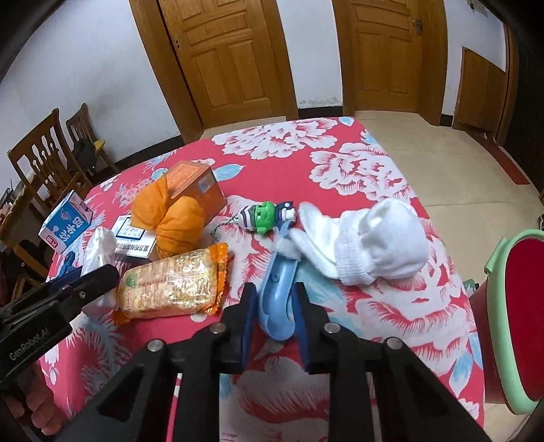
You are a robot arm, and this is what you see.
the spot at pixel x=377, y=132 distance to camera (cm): 123.1
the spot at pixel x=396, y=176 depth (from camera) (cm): 17.7
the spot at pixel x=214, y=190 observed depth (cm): 17.5
